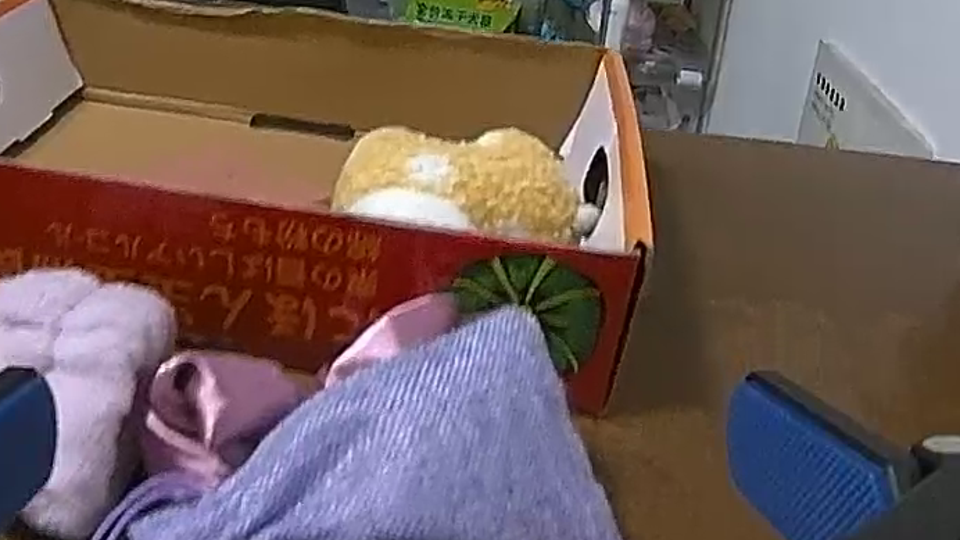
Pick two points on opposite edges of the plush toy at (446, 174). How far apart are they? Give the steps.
True size ≈ 9.7 cm
Endpoints: (342, 162), (575, 191)
Size in the image = sqrt((575 - 342)^2 + (191 - 162)^2) = 235 px
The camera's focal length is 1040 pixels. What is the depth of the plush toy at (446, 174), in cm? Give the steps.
Distance from the camera = focal length * true size / size in the image = 1040 * 9.7 / 235 = 42.9 cm
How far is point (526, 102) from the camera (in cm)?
54.9
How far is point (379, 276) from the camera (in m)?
0.34
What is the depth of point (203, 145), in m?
0.55
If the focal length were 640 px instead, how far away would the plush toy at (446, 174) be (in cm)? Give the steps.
Distance from the camera = focal length * true size / size in the image = 640 * 9.7 / 235 = 26.4 cm
